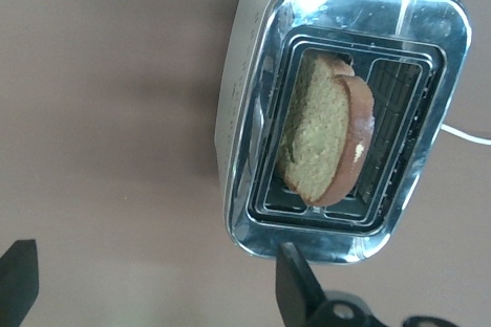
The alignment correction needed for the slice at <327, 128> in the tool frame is 10.8 cm right and 2.9 cm up.
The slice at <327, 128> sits 16.4 cm from the gripper's fingertips.
